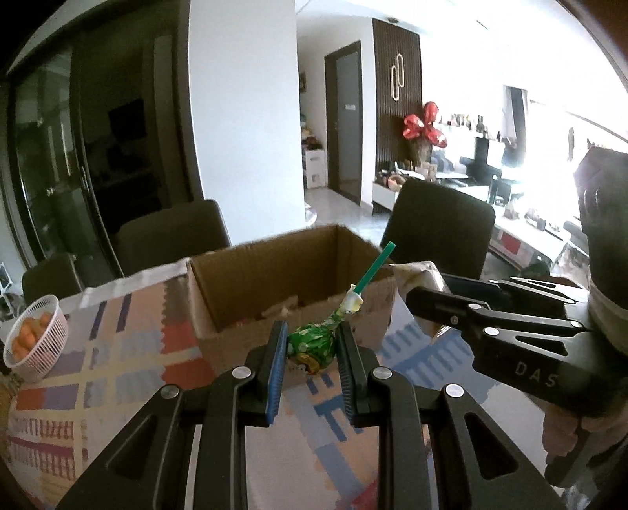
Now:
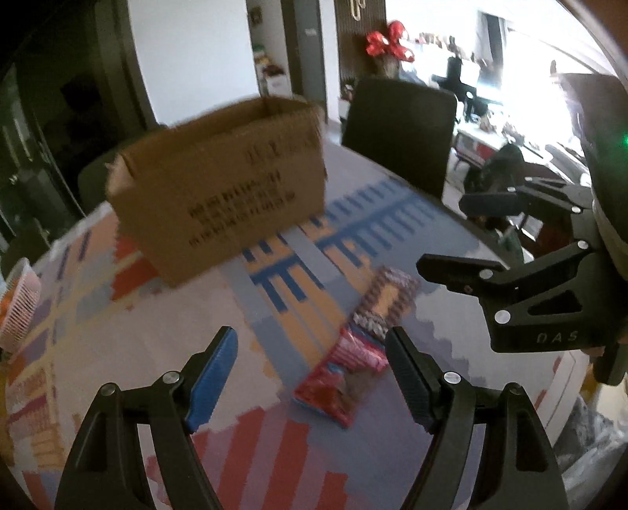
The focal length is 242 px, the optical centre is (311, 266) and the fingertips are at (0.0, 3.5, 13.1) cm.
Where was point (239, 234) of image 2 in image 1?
[306, 367]
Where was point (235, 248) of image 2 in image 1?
[301, 377]
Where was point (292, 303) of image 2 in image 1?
[350, 434]
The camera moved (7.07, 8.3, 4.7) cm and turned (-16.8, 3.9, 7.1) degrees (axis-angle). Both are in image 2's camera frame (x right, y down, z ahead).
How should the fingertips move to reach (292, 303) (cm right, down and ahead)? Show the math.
Same point in image 1: (350, 434)
Lens distortion: too large to triangulate
Depth by eye ~ 24.7 cm
Right of the camera = (x - centre x) * depth / focal length = (292 - 311) * 24.7 / 242 = -1.9 cm
Down from the camera = (y - centre y) * depth / focal length = (303 - 266) * 24.7 / 242 = 3.8 cm
From the fingertips = (right, down, depth) - fingertips = (-1.9, 3.8, 24.7) - (0.0, 3.5, 13.1) = (-1.9, 0.3, 11.6) cm
Would closing now pinch that exact spot? no
